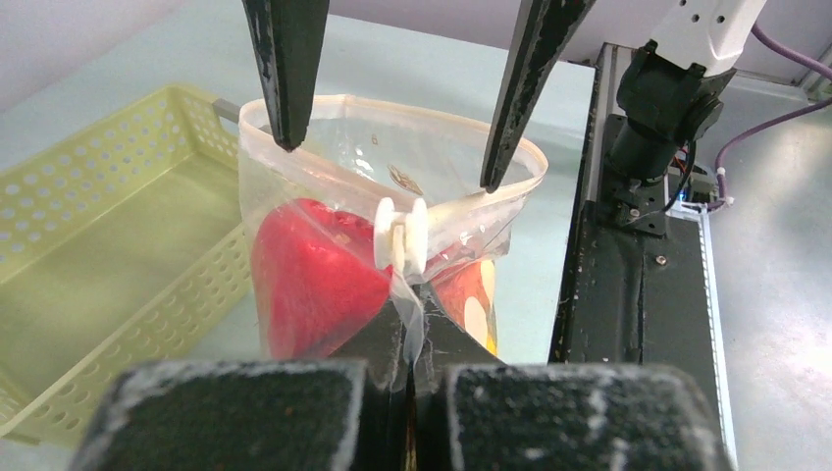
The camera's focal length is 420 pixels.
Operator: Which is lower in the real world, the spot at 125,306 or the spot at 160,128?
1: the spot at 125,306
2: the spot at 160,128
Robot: 1
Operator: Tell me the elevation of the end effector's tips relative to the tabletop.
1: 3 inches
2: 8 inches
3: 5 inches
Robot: 2
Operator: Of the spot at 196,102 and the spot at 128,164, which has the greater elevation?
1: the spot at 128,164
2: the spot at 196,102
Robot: 2
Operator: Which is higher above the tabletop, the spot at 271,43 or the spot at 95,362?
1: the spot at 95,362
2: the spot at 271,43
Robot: 2
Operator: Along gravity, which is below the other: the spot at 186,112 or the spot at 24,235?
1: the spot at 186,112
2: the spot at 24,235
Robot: 2
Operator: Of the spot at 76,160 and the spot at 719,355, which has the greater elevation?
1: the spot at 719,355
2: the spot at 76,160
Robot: 2
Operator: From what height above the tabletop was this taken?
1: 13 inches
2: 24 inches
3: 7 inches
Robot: 1
